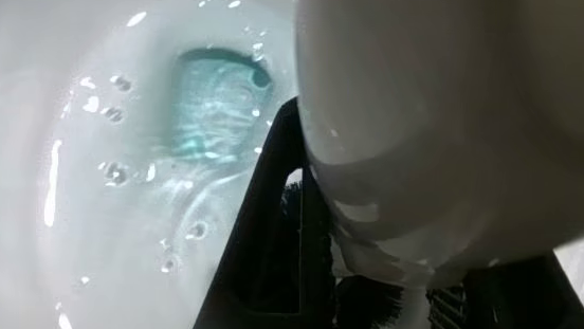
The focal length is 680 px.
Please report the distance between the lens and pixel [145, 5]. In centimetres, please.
39.6

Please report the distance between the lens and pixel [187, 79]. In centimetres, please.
45.5

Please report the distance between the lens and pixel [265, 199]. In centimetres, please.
10.0

